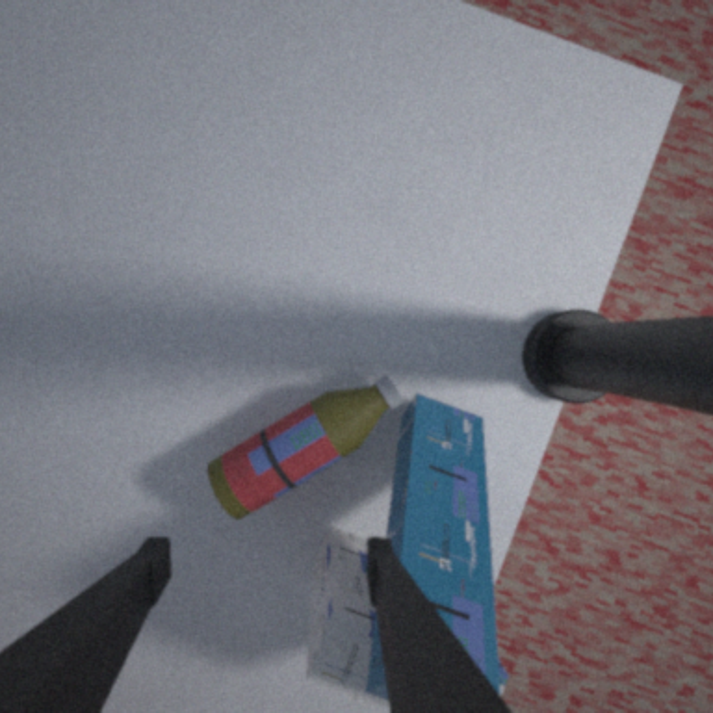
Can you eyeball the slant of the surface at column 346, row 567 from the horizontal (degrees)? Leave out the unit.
90
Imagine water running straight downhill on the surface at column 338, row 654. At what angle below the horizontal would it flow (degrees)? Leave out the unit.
0
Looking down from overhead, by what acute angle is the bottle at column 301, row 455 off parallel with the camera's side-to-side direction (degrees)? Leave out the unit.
31
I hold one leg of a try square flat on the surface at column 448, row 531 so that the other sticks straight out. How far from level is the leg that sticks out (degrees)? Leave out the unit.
43
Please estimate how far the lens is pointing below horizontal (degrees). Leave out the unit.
85
